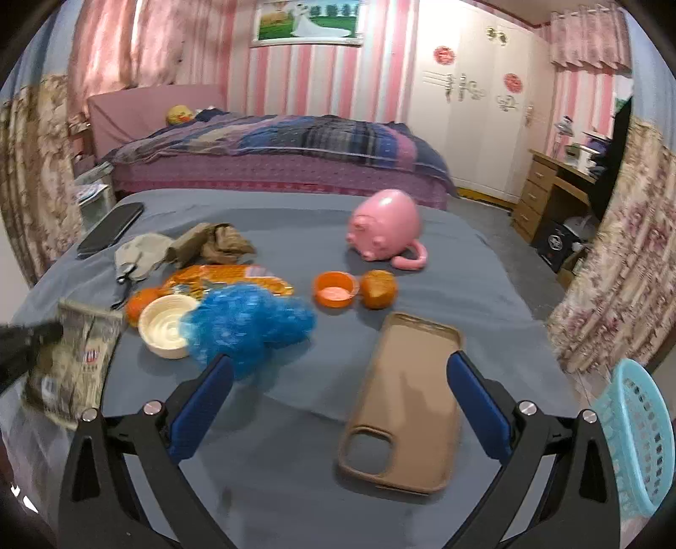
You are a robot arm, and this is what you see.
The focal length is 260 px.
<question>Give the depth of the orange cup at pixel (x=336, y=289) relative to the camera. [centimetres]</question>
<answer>The orange cup at pixel (x=336, y=289) sits about 25.9cm away.</answer>
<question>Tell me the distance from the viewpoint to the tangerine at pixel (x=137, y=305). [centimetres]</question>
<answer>18.7cm from the camera.</answer>
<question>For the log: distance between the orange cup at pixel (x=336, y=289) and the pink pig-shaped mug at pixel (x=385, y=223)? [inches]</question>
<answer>Best guess: 3.6in.</answer>
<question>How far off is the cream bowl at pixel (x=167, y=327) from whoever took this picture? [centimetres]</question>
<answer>Somewhere near 18.1cm.</answer>
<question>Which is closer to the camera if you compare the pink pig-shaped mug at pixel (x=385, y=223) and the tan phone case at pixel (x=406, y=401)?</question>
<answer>The tan phone case.</answer>
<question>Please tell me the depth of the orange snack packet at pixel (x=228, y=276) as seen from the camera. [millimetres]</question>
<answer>Around 240mm.</answer>
